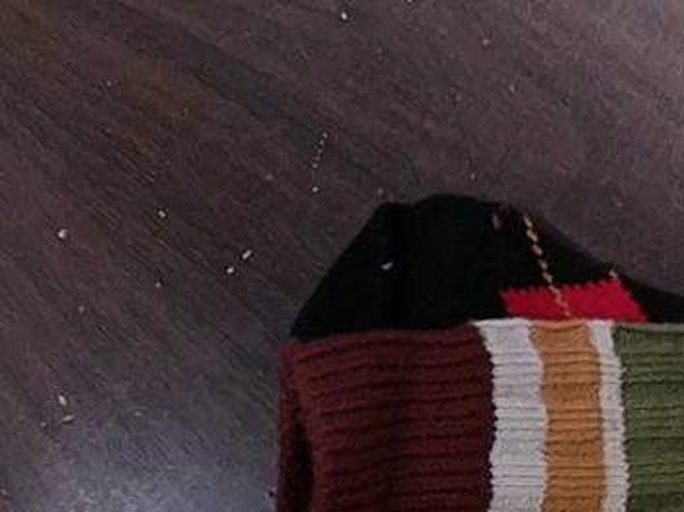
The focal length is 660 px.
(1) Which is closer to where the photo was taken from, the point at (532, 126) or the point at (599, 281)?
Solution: The point at (599, 281)
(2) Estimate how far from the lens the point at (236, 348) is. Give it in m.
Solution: 0.162 m
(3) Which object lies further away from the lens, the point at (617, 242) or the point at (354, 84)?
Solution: The point at (354, 84)
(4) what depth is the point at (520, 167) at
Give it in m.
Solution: 0.167 m
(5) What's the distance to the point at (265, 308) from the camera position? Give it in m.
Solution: 0.164 m
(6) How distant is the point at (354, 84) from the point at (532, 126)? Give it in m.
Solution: 0.051 m
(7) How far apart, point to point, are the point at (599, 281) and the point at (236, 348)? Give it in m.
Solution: 0.090 m
